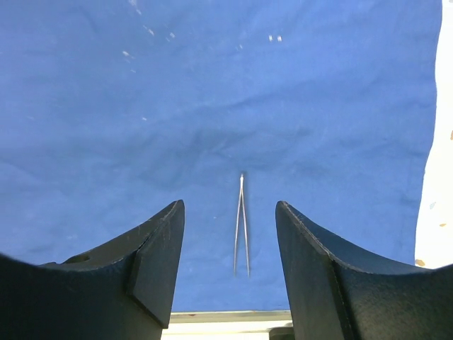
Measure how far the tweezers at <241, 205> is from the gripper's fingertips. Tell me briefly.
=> The gap is 163 millimeters.
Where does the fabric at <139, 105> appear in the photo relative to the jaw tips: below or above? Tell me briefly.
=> In the photo, the fabric at <139, 105> is above the jaw tips.
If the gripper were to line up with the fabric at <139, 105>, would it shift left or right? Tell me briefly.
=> Left, as far as I can tell.
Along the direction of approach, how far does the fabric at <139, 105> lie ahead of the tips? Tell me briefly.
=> 155 millimeters.
